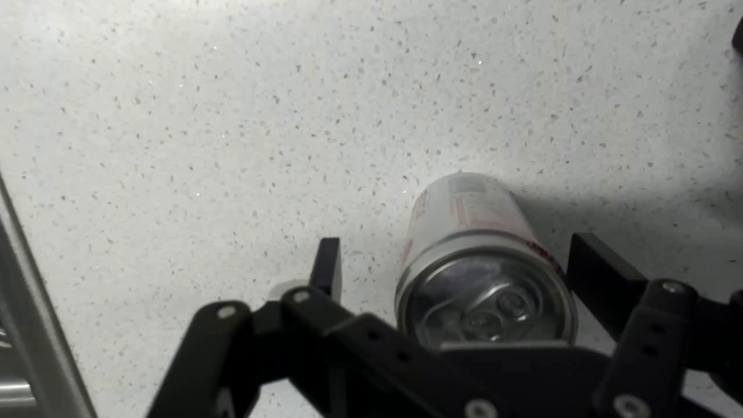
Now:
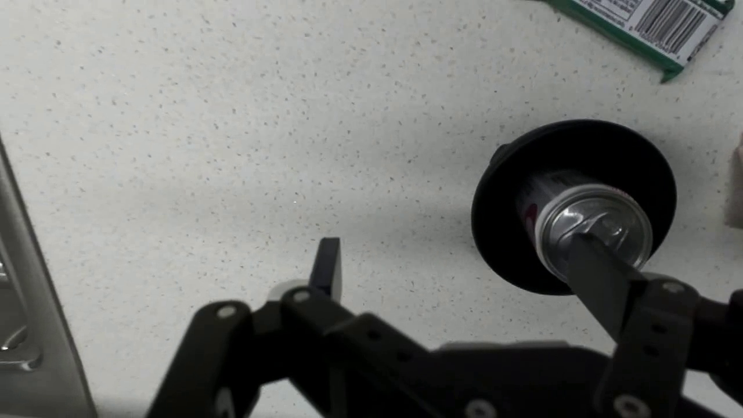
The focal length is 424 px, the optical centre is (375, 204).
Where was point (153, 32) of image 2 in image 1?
out of view
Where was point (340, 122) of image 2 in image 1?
[457, 43]
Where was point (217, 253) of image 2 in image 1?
hidden
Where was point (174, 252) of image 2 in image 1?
hidden
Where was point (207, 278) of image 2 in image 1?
hidden
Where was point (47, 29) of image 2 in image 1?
[46, 19]
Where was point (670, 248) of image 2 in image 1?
out of view
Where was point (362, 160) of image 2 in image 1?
[501, 97]
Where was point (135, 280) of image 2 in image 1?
hidden
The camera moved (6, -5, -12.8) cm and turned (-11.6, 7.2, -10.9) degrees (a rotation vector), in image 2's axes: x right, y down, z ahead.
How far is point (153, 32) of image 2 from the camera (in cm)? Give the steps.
Same point in image 1: out of view, so can't triangulate
Depth by eye ~ 30.1 cm
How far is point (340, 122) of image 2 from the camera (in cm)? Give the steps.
Same point in image 1: (457, 43)
Lens distortion: small
Corrected for the turn = (457, 43) rotated by (11.6, -7.2, 10.9) degrees = (448, -44)
Shift in y = -44 - 122 = -166 px
Pixels from centre = -44 - 204 = -248 px
Depth = (focal length * move down - pixels from centre * move ahead) / shift = (424 * (-5) - (-248) * (-12.8)) / (-166) = (-2120 - 3174.4) / (-166) = -5294.4 / (-166) = 31.9 cm
